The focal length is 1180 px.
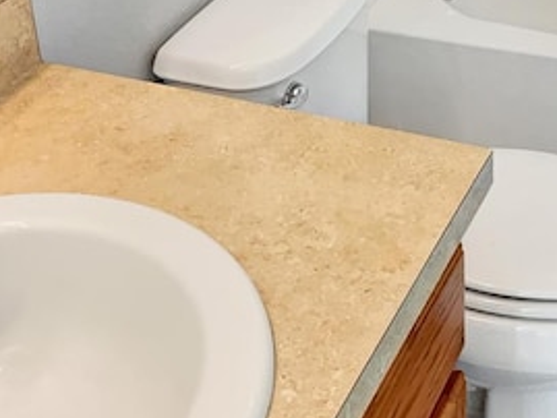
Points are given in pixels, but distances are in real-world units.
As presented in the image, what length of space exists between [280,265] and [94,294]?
6.6 inches

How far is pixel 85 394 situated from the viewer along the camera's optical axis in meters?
0.97

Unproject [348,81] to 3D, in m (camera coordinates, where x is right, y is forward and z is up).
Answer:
(0.10, 1.65, 0.18)

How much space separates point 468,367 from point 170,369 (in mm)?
845

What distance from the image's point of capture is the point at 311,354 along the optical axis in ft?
2.74

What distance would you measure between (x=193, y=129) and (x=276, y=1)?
0.48 meters

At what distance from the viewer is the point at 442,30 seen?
223 centimetres

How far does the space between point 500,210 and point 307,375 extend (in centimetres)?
96

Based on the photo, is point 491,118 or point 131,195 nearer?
point 131,195

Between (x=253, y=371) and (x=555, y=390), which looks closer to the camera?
(x=253, y=371)

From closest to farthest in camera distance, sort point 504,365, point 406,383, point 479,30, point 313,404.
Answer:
1. point 313,404
2. point 406,383
3. point 504,365
4. point 479,30

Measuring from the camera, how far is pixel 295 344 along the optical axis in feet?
2.77

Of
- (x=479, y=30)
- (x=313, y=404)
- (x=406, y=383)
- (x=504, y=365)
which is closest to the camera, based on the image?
(x=313, y=404)

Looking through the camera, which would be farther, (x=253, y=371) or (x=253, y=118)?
(x=253, y=118)

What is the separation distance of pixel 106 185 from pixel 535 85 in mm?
1346

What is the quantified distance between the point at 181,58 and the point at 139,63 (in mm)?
73

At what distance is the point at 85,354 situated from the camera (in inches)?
39.1

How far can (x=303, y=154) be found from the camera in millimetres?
1057

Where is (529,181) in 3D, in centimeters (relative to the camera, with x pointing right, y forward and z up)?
(37, 178, 4)

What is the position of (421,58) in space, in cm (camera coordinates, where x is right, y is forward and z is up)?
(27, 224, 28)

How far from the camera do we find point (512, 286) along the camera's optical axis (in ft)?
5.21

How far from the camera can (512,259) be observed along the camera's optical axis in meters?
1.63

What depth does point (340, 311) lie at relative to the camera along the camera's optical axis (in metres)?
0.88
